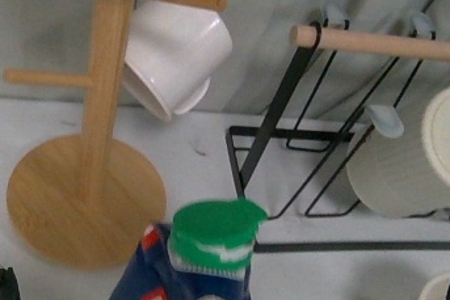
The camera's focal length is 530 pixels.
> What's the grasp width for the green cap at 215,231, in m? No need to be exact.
Around 0.03 metres across.
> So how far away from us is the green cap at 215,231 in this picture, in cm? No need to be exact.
The depth is 18 centimetres.
